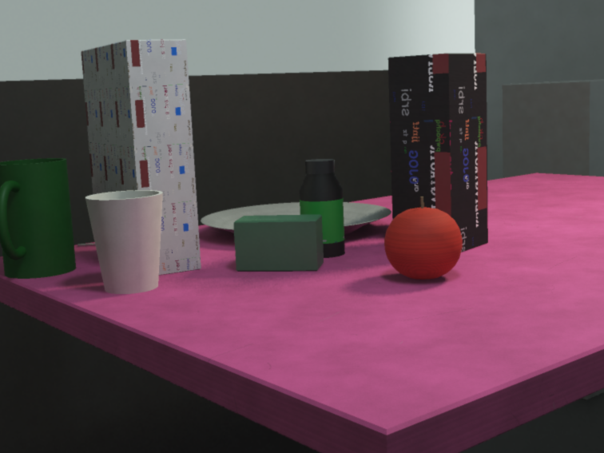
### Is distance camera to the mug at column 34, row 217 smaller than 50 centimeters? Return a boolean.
false

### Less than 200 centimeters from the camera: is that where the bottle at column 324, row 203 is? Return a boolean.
true

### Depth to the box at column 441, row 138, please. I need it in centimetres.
83.5

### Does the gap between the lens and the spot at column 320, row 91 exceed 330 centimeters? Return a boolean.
false

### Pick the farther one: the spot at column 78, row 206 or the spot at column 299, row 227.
spot at column 78, row 206

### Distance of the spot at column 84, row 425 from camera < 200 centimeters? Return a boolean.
true

